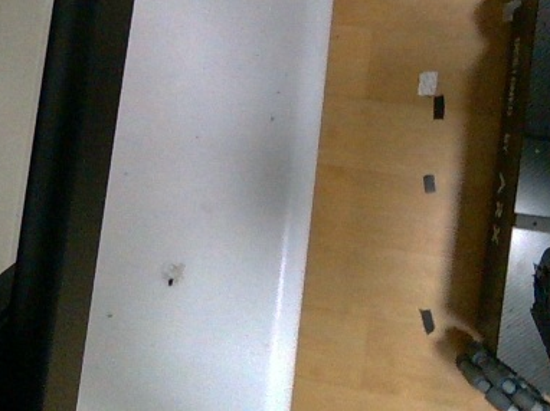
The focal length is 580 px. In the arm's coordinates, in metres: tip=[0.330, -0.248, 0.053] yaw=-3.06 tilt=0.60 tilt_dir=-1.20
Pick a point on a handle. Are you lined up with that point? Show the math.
Handle: at (92, 56)
Where the gripper would land if lowered straight down: (339, 164)
Error right in the image: about -0.025 m
Error up in the image: about 0.028 m
Image right, in the arm's axes = (cos(yaw), sin(yaw)) = (cos(-3.06), sin(-3.06)) = (-0.997, -0.082)
Image up, in the arm's axes = (-sin(yaw), cos(yaw)) = (0.082, -0.997)
Move = error right * image right + error up * image up = -0.025 * (-0.997, -0.082) + 0.028 * (0.082, -0.997) = (0.027, -0.026) m
New position = tip + move = (0.330, -0.248) + (0.027, -0.026) = (0.357, -0.274) m
Distance to move = sqrt(0.027^2 + (-0.026)^2) = 0.037 m
Lined up (within 0.02 m)? 0.037 >= 0.02, so no
